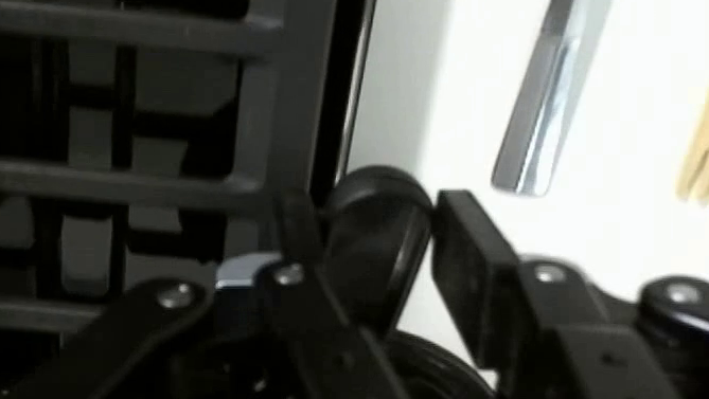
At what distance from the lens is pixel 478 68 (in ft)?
0.883

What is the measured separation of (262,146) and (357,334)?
0.455ft

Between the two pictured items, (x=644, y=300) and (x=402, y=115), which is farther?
(x=402, y=115)

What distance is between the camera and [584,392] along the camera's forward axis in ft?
0.321

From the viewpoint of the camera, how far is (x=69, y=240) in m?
0.295

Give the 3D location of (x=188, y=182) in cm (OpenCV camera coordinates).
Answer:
(-5.2, -0.5, 23.8)

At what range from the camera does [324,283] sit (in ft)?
0.420

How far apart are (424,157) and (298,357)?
0.188 m

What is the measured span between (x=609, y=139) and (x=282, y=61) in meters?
0.126

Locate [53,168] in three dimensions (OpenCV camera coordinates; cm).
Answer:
(-9.3, -0.9, 23.0)

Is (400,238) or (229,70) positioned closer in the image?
(400,238)

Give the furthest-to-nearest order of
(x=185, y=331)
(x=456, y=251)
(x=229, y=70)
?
(x=229, y=70) > (x=456, y=251) > (x=185, y=331)

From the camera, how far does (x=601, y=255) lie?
307 mm

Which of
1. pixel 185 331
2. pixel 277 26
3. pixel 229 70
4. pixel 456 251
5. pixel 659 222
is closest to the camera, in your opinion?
pixel 185 331

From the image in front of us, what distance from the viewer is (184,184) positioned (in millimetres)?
237

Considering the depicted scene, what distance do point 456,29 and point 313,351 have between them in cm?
18.2

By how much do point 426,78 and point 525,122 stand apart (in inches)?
1.49

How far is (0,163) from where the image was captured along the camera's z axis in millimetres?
227

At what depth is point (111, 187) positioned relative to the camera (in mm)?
233

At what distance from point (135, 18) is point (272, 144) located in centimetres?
5.6

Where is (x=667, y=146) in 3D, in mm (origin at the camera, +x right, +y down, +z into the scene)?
(107, -19, 290)

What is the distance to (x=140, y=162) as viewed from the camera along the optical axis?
10.96 inches

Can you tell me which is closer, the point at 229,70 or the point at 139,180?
the point at 139,180
